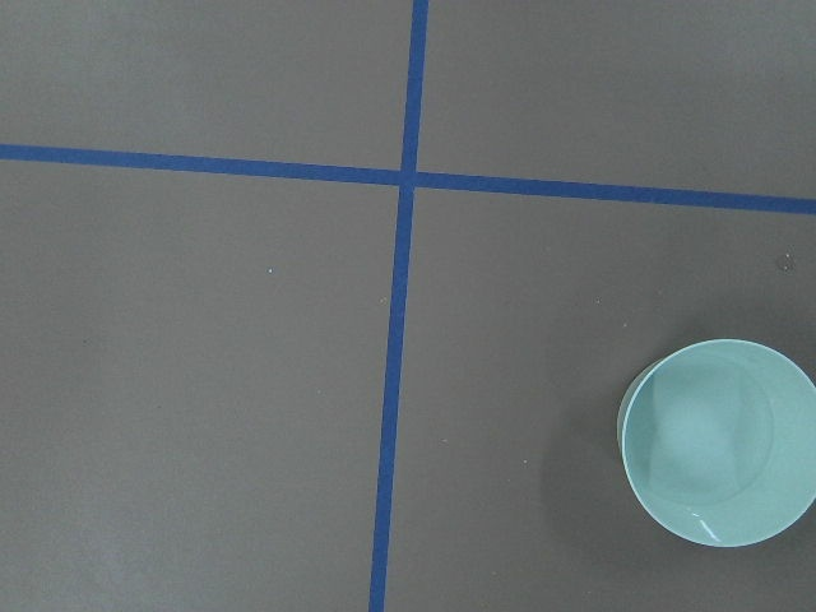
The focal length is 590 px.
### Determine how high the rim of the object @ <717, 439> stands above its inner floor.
1.5 in

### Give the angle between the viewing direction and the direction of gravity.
2°

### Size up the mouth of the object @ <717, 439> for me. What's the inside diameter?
4.6 in

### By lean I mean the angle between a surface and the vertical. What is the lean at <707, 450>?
85°

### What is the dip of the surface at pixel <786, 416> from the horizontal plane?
68°

